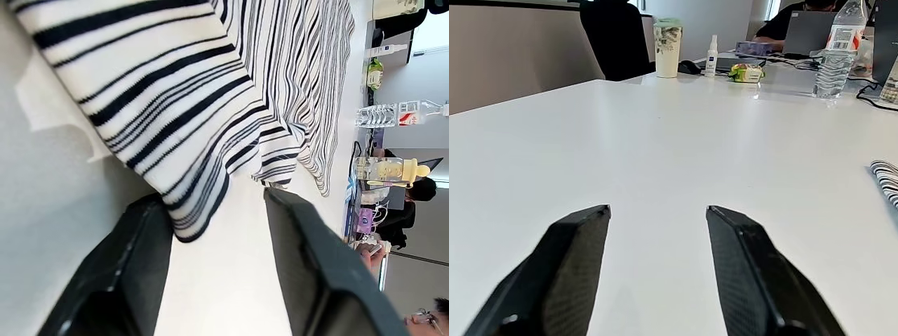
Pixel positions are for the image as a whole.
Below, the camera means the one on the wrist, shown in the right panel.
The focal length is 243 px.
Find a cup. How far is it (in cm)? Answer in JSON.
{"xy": [667, 48], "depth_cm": 72.1}
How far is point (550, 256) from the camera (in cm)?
6.2
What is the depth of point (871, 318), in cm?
14.4
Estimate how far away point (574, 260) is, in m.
0.07
